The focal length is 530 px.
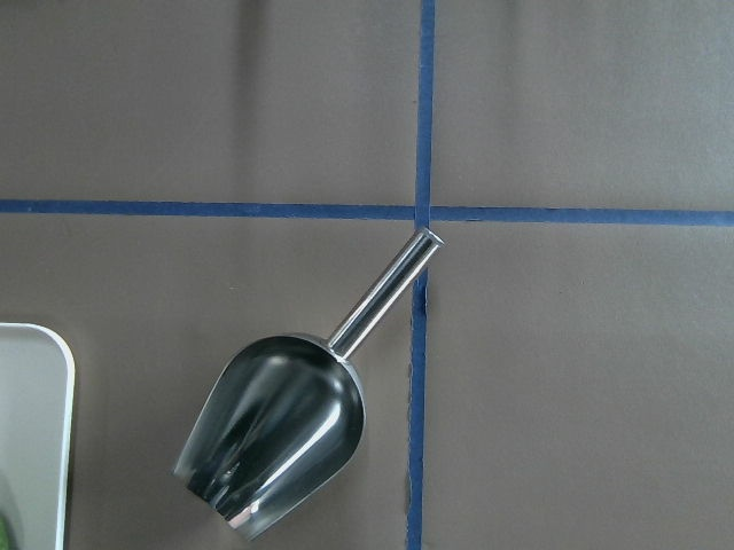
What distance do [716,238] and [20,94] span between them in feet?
1.692

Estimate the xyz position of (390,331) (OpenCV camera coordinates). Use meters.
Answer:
(0.015, 0.041, 0.372)

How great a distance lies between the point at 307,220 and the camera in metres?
0.380

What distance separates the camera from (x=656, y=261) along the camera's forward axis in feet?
1.196

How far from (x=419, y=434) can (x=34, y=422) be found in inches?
10.79

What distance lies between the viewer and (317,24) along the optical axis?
1.276ft

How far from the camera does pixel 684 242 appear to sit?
36.4 centimetres

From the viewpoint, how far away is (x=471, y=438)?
364mm

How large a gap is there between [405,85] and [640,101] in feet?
0.542

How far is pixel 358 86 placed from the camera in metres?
0.384

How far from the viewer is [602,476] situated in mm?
358

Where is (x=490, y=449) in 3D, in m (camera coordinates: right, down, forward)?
(0.083, 0.121, 0.363)

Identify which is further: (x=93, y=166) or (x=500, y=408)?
(x=93, y=166)

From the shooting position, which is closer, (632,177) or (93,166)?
(632,177)

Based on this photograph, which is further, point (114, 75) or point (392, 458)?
point (114, 75)

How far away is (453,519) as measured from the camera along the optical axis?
1.187 ft

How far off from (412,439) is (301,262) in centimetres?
14.6

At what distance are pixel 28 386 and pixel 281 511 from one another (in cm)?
20.5

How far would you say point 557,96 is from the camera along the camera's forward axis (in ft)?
1.230

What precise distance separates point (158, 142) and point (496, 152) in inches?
9.66

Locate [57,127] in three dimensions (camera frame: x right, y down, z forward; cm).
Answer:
(-23.2, -10.9, 39.6)
